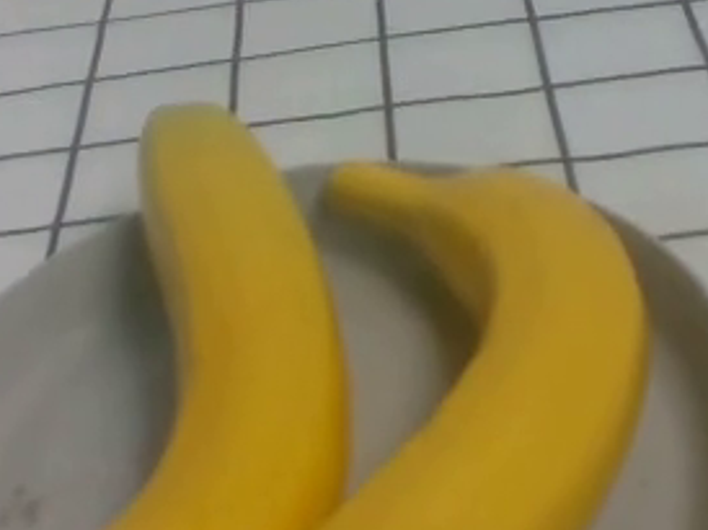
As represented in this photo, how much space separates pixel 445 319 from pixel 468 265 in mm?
28

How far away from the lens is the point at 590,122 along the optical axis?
1.495ft

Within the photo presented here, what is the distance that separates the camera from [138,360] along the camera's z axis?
15.47 inches

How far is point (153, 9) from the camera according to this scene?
1.795 feet

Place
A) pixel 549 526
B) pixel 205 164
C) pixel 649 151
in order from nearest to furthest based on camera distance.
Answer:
pixel 549 526, pixel 205 164, pixel 649 151

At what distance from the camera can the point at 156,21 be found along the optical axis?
1.771 feet

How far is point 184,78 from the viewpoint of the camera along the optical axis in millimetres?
505

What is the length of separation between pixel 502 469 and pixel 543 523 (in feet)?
0.040

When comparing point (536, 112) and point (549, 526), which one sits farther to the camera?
point (536, 112)

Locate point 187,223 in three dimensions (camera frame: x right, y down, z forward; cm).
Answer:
(-3.9, -1.0, 36.9)

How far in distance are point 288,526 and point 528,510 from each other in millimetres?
45

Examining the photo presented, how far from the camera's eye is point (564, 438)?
0.987ft

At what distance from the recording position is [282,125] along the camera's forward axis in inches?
18.72

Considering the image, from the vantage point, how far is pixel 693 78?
1.531 ft

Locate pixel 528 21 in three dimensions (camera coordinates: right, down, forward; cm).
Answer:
(5.7, -7.9, 50.6)

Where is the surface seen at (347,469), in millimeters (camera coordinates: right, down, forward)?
(-1, 42, 324)

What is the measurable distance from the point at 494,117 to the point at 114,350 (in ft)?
0.456

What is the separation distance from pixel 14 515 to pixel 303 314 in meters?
0.081

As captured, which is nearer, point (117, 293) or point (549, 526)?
point (549, 526)

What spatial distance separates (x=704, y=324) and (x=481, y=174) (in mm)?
70

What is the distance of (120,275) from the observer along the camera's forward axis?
1.331 feet

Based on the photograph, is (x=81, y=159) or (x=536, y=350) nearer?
(x=536, y=350)

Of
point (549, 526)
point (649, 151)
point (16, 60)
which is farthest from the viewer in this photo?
point (16, 60)
